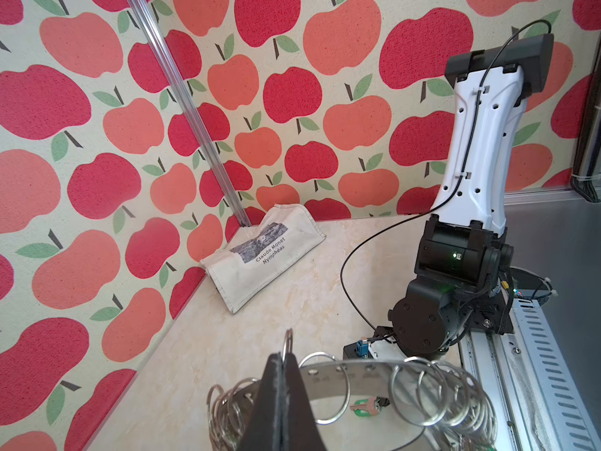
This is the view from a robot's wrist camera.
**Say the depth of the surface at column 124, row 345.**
Close to 63.2 centimeters.

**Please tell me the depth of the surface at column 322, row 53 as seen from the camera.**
Close to 65.5 centimeters.

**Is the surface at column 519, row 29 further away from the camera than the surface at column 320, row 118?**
Nope.

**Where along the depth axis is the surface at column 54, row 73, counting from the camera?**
It's 53.4 centimeters away.

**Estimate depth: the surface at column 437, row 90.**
The camera is 63.7 centimeters from the surface at column 437, row 90.

